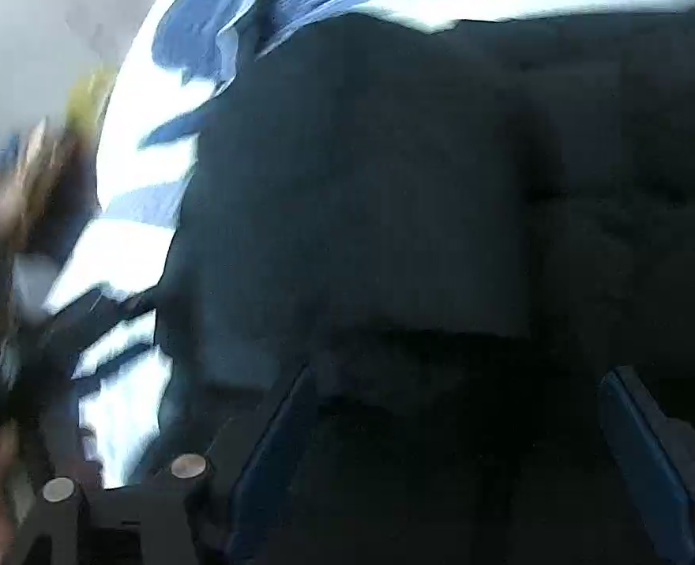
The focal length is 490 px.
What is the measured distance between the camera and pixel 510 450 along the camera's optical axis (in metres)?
0.176

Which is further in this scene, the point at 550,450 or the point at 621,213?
the point at 621,213

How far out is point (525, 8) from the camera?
394 mm

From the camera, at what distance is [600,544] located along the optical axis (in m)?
0.137

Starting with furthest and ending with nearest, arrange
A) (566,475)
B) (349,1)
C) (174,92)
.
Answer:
(174,92) > (349,1) > (566,475)

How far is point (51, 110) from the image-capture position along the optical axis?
170.9 cm

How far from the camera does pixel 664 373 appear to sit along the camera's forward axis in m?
0.155

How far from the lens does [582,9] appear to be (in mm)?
347

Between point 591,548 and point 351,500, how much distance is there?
10.1 cm

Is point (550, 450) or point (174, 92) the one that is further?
point (174, 92)

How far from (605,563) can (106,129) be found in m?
1.095

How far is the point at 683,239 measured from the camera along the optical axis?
17.3 cm

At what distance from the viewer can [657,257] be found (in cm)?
17.7

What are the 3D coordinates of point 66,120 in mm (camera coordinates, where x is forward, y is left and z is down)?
(1507, 1068, -546)

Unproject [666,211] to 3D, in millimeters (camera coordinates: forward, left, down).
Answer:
(183, -143, -31)

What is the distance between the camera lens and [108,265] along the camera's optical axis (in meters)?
0.607

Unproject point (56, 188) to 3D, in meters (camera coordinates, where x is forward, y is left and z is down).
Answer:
(1.467, 1.044, -0.292)

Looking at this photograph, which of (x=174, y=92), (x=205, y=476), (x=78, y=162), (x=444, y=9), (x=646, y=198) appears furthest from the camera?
(x=78, y=162)

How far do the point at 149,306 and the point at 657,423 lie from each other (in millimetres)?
300

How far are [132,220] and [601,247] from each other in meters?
0.620

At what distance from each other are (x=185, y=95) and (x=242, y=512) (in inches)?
36.28

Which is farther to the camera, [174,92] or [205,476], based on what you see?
[174,92]

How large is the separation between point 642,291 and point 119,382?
0.441 m
